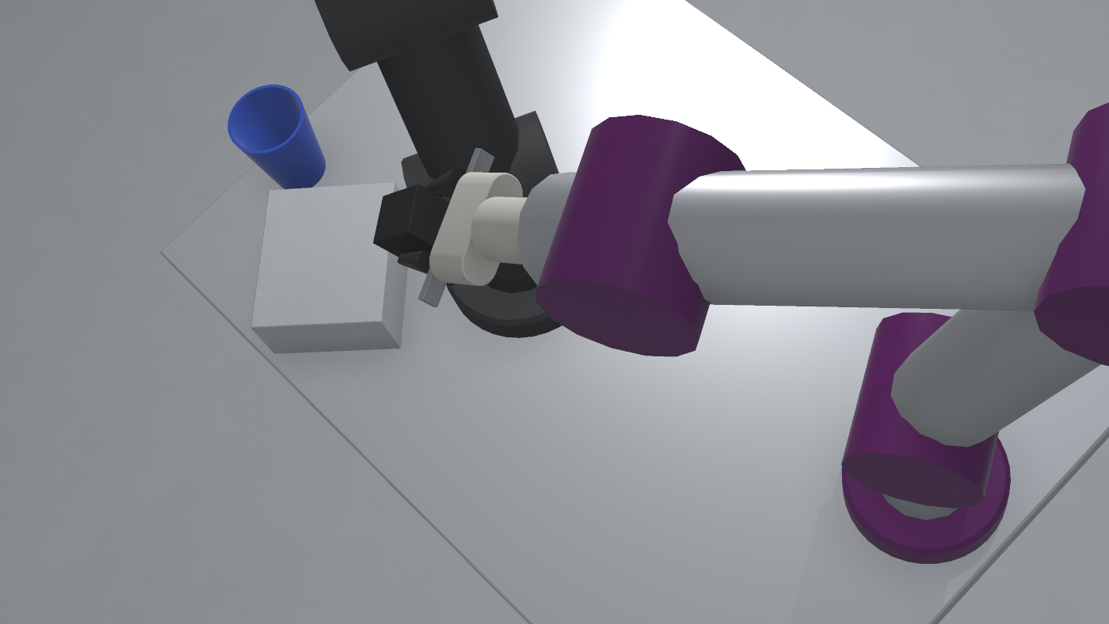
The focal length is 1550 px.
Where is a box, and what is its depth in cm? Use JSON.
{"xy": [327, 272], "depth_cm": 138.4}
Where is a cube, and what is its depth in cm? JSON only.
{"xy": [409, 220], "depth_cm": 105.6}
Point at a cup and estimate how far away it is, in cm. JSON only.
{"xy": [272, 127], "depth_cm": 148.5}
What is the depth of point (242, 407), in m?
2.136
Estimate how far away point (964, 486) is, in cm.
106.2
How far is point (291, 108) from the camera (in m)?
1.462
